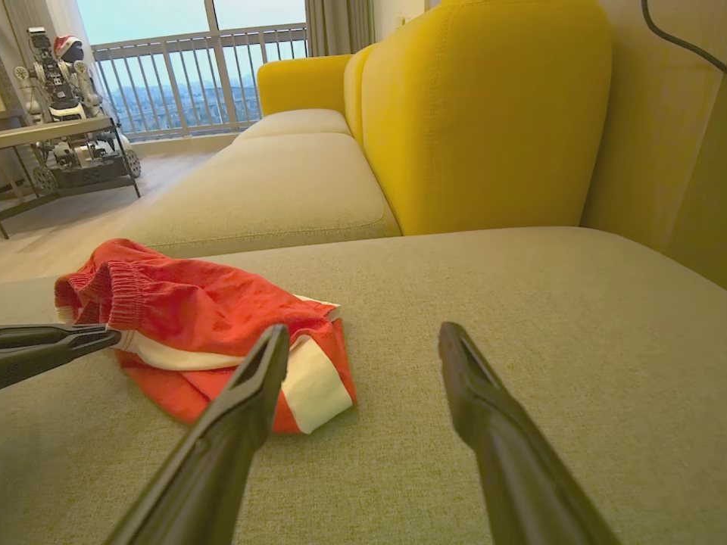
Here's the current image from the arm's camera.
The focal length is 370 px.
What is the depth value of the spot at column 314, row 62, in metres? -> 2.707 m
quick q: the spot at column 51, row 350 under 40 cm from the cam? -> Yes
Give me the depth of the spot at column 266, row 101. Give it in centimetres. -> 279.2 cm
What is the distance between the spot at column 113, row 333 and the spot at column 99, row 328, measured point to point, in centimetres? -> 1.0 cm
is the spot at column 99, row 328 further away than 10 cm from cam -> Yes
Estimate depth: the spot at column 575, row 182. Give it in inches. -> 25.5 in
